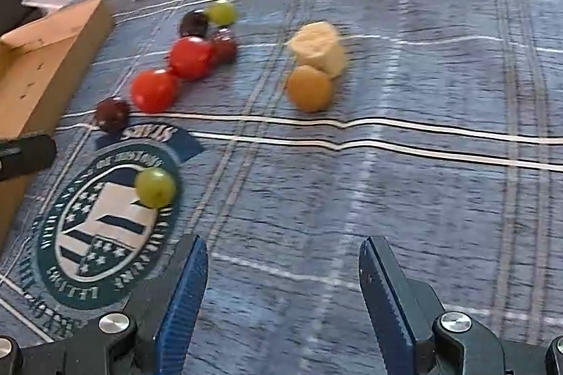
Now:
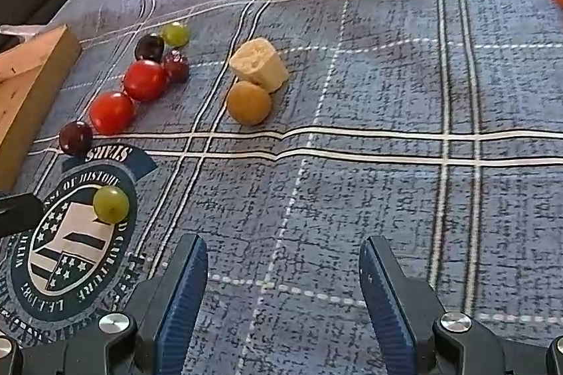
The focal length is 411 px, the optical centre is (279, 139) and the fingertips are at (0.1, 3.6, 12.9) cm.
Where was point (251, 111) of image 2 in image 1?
[311, 97]
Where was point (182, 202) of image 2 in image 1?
[234, 189]
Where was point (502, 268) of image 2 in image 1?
out of view
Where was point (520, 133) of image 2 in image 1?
out of view
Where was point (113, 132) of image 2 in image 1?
[155, 110]
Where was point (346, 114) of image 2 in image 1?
[413, 107]
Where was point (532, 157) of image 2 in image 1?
out of view
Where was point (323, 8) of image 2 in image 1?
out of view
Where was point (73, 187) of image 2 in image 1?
[108, 166]
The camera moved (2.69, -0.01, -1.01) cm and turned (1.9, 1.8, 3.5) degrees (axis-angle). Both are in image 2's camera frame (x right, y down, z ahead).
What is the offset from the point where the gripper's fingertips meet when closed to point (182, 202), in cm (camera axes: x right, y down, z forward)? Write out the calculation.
Same point in image 1: (234, 189)
Lens distortion: too large to triangulate
Estimated depth ≈ 22.9 cm
Right of the camera ≈ -5.6 cm
Down from the camera ≈ 3.7 cm
From the fingertips = (right, down, depth) - fingertips = (-5.6, 3.7, 22.9) - (0.1, 3.6, 12.9) = (-5.7, 0.1, 10.0) cm
Between the fingers? no
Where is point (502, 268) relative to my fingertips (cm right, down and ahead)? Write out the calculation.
Same point in image 1: out of view, so can't triangulate
Estimated depth ≈ 14.1 cm
Right of the camera ≈ 9.0 cm
Down from the camera ≈ 5.2 cm
From the fingertips = (right, down, depth) - fingertips = (9.0, 5.2, 14.1) - (0.1, 3.6, 12.9) = (8.9, 1.6, 1.2) cm
Between the fingers? no
